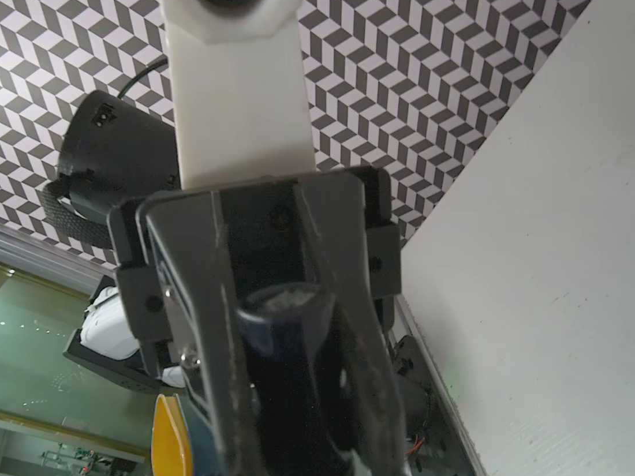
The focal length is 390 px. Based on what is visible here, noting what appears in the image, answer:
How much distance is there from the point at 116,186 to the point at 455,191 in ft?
1.607

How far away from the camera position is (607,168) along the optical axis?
1.320 feet

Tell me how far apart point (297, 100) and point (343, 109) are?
1.552ft

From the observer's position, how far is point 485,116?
0.613 metres

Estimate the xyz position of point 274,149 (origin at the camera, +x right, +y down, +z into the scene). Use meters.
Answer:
(-0.014, -0.026, 0.124)

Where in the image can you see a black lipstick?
[286,356]

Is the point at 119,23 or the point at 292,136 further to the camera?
the point at 119,23

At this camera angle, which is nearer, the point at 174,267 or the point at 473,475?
the point at 174,267

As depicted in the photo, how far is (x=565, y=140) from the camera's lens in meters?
0.456

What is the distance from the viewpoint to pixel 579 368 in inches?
13.47

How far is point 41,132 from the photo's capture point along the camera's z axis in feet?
1.702

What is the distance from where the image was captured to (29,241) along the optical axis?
1.926 ft

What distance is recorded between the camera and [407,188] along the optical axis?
65.6cm

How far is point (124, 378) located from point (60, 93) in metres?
0.376

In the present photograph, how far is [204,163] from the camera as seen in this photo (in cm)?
12.1

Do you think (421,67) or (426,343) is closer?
(426,343)

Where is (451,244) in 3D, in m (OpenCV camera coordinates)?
(0.172, 0.009, 0.535)

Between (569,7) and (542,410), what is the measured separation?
0.482 metres
